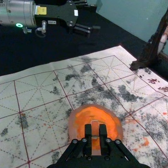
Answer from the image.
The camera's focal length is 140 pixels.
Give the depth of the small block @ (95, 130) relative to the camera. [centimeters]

Its depth is about 15.3 centimeters.

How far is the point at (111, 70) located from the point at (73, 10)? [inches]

That's roughly 6.9 inches.

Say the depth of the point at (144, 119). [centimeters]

About 25.9 centimeters.

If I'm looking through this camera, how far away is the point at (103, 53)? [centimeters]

About 43.7 centimeters from the camera.

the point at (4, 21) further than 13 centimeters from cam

Yes.

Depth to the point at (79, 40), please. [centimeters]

That's 50.0 centimeters.

